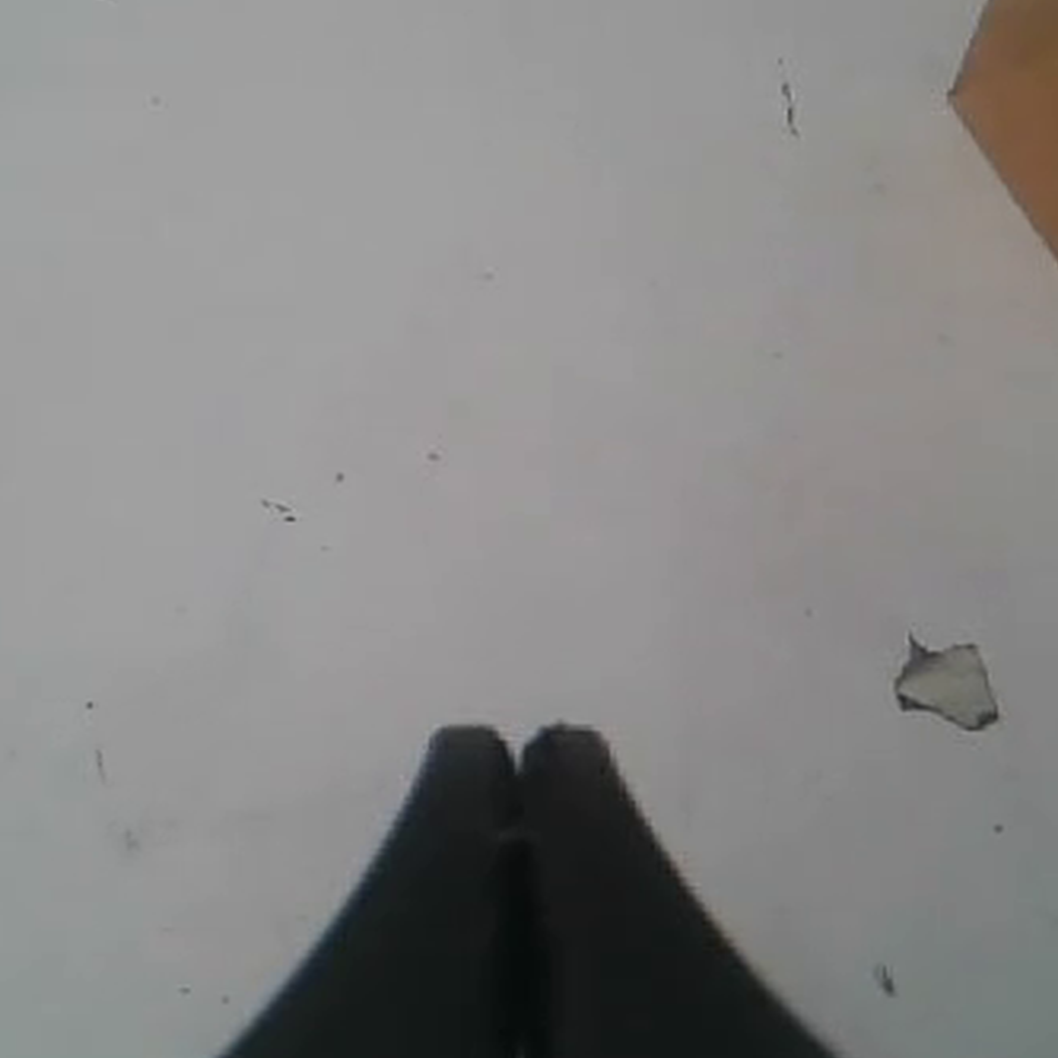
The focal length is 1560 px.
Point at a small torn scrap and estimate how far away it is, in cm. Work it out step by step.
Pixel: (938, 684)
Endpoints: (897, 676), (988, 690)
Apparent span = √((988 − 897)² + (690 − 676)²) = 92 px
Actual span ≈ 1.8 cm
Depth = focal length × actual span / apparent span = 1560 × 1.8 / 92 = 30.5 cm
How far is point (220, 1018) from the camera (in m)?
0.240
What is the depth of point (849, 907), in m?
0.271
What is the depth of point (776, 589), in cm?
32.4
